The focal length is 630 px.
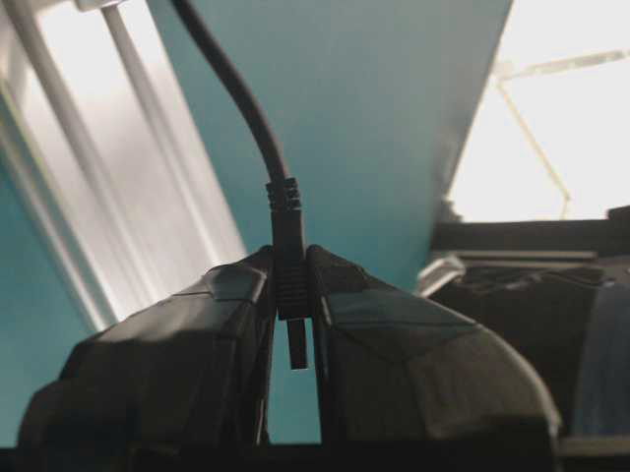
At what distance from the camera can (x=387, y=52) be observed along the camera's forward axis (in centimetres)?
36.3

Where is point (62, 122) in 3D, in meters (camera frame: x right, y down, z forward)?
(-0.077, -0.035, 0.200)

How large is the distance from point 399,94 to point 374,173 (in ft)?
0.17

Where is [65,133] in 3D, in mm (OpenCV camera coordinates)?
(-76, -31, 201)

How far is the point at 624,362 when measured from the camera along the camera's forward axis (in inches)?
22.43

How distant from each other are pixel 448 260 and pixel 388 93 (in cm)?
10.7

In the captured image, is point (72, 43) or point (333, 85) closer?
point (72, 43)

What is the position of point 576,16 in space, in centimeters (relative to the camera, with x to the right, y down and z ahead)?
(78.1, -61.5, 178.5)

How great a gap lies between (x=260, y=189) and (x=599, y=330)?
1.452 ft

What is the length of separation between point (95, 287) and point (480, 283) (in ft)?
0.84

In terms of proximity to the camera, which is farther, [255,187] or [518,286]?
[518,286]

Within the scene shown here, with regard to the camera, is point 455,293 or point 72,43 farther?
point 455,293

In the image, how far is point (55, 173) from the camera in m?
0.20

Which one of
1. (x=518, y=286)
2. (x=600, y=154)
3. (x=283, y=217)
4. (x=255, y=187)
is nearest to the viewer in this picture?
(x=283, y=217)

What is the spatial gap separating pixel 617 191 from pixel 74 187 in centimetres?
211.9

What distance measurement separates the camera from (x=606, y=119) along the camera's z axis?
74.89 inches

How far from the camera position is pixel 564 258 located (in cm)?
33.7

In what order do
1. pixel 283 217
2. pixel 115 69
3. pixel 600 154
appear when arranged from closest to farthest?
1. pixel 283 217
2. pixel 115 69
3. pixel 600 154

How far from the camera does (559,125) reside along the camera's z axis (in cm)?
198.1

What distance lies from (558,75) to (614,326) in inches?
59.00

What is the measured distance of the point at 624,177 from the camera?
6.513 ft

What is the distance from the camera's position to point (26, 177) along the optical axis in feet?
0.68

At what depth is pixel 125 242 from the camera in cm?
21.6
